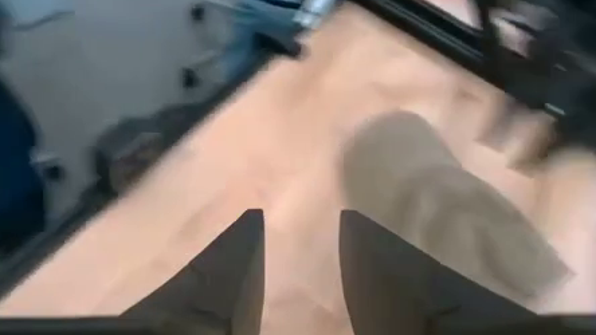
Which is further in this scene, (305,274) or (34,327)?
(305,274)

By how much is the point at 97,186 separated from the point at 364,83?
319mm

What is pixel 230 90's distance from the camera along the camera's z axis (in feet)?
1.487

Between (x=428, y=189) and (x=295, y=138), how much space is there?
0.135m

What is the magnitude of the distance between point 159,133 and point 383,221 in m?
0.213

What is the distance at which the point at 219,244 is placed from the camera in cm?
8.2

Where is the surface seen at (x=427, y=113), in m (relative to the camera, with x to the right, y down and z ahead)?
(0.150, -0.064, 0.519)

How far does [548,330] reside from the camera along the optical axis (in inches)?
1.71

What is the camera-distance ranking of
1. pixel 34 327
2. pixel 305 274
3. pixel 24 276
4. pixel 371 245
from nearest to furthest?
pixel 34 327 < pixel 371 245 < pixel 24 276 < pixel 305 274

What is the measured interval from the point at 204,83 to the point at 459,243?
28.8cm

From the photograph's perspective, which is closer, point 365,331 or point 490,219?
point 365,331

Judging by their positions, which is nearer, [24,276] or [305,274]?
[24,276]

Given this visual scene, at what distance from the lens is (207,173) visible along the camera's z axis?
388mm

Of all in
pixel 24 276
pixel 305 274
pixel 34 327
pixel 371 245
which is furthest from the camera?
pixel 305 274

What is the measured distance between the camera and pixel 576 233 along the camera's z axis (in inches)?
18.62

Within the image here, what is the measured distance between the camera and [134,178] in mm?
354

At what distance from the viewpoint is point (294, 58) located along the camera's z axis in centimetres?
51.0

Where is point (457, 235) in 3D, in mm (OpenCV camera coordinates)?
(136, 58, 388)

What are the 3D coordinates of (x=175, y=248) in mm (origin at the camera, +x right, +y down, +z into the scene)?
(-97, 64, 339)

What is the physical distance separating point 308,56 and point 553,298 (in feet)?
1.148

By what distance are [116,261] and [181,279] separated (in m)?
0.284

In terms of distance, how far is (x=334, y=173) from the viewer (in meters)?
0.429

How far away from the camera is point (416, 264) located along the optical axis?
0.258ft
